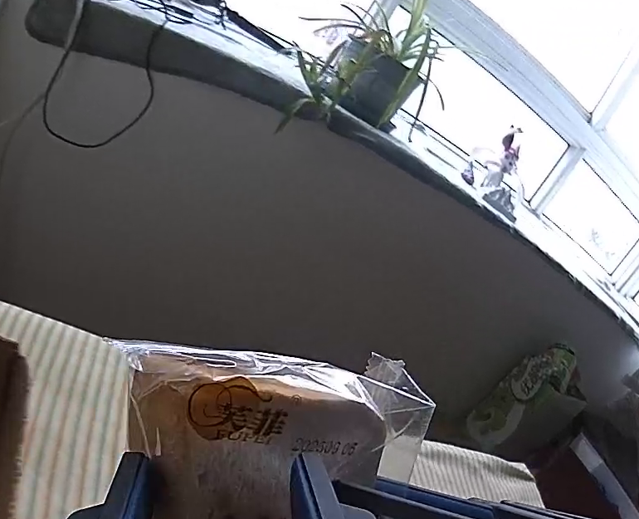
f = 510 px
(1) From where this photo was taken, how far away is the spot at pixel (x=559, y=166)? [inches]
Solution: 69.9
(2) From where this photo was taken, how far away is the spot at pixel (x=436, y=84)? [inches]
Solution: 60.8
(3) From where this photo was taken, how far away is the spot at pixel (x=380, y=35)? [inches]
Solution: 27.5
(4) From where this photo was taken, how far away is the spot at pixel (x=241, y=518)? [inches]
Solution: 4.1
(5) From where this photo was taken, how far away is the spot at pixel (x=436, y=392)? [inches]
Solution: 41.2
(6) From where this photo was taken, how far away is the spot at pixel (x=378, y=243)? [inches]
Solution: 32.8
